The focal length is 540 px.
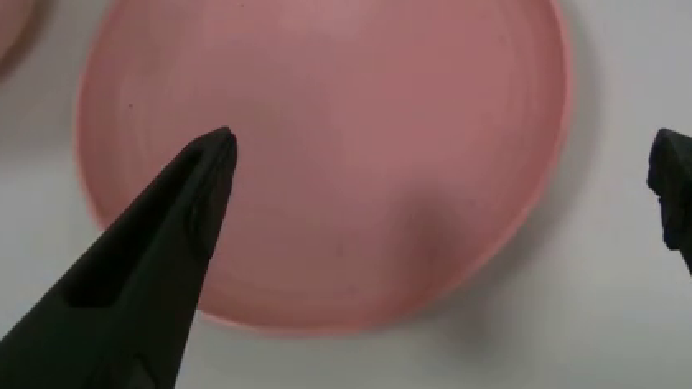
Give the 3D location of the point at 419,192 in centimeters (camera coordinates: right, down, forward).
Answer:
(2.4, -0.1, 17.9)

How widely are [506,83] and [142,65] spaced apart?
136mm

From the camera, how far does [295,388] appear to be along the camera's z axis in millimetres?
171

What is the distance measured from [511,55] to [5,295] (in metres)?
0.194

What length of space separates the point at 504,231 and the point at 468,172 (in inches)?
1.07

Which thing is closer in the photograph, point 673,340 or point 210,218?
point 210,218

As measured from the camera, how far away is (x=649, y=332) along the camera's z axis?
150mm

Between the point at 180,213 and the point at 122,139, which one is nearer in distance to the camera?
the point at 180,213

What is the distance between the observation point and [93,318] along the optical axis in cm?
7.6

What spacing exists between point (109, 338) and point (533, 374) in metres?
0.123

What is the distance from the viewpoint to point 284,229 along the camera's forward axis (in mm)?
189

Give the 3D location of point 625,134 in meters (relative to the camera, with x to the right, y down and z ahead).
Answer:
(0.092, -0.020, 0.166)

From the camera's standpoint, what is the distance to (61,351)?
7.2 centimetres

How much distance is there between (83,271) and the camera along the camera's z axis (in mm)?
84

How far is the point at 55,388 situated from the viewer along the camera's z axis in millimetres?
67

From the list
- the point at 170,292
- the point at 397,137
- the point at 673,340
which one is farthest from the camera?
the point at 397,137

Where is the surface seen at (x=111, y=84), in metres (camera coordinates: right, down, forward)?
(-0.087, -0.041, 0.207)

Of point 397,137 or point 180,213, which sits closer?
point 180,213

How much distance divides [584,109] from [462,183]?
0.161ft

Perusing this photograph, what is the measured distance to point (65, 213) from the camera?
20.6 centimetres

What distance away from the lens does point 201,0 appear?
209 mm

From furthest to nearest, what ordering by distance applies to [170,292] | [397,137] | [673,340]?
[397,137] → [673,340] → [170,292]

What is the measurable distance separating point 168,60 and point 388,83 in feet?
0.281
